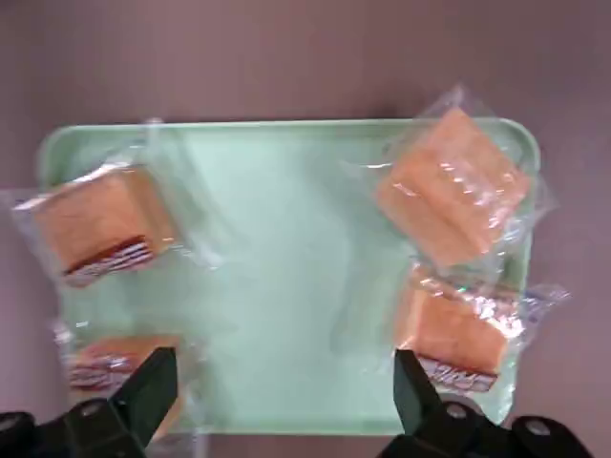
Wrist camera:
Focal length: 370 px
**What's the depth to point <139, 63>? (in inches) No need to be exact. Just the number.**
11

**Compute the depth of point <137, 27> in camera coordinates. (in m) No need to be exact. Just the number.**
0.27

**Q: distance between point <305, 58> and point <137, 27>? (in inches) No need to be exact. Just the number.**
5

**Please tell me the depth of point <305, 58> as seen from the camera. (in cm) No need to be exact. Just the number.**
27

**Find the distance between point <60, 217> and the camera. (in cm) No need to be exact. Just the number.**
25

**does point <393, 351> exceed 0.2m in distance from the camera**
Yep

